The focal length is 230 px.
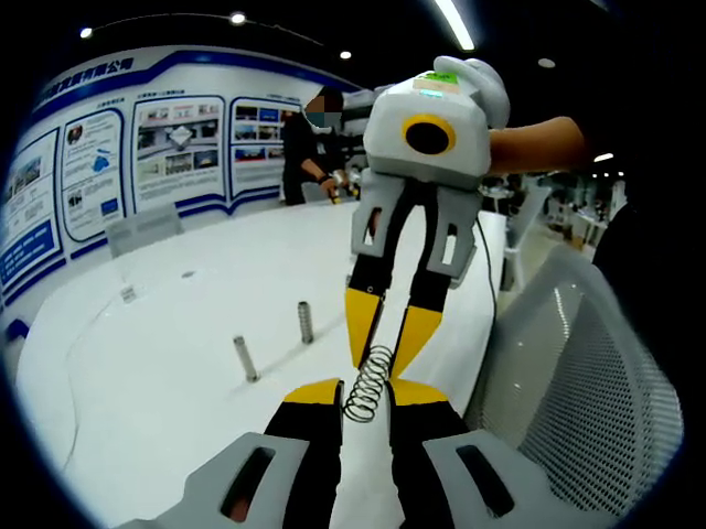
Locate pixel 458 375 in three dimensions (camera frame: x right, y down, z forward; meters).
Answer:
(0.113, 0.121, 0.232)

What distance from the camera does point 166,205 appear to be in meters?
0.835

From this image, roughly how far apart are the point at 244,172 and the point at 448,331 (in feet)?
7.899

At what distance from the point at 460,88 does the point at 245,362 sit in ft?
0.915

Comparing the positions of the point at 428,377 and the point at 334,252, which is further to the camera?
the point at 334,252

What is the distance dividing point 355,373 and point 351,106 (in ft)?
9.332

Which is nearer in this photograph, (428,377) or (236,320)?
(428,377)

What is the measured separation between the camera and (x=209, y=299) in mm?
366

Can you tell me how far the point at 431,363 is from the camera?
0.252 m

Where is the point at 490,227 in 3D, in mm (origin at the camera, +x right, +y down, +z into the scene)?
(608, -198, 957)

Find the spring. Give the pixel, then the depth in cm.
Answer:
(373,376), 12.8 cm

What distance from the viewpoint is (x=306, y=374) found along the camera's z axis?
23.6cm

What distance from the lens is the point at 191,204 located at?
5.499 ft

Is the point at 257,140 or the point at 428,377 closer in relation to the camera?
the point at 428,377

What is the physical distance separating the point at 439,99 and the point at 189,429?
12.50 inches

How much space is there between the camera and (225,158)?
5.903 ft

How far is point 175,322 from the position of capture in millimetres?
291

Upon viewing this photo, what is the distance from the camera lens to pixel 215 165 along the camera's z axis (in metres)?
1.748
